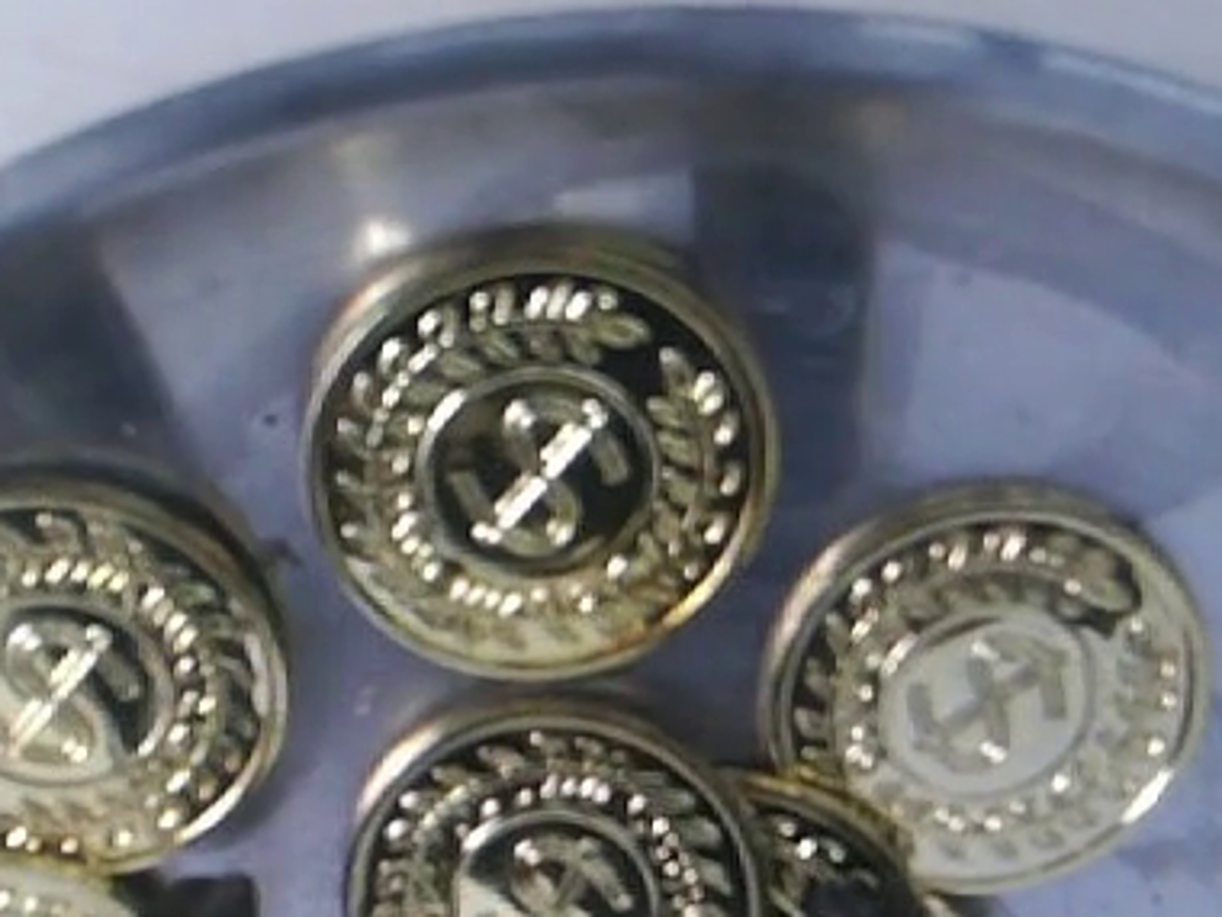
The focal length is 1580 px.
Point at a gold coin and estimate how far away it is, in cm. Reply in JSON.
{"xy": [545, 429], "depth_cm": 11.5}
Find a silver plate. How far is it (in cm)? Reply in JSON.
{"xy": [1001, 259], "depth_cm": 11.3}
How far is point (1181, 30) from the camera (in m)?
0.111
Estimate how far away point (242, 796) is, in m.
0.125
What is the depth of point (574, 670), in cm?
12.2
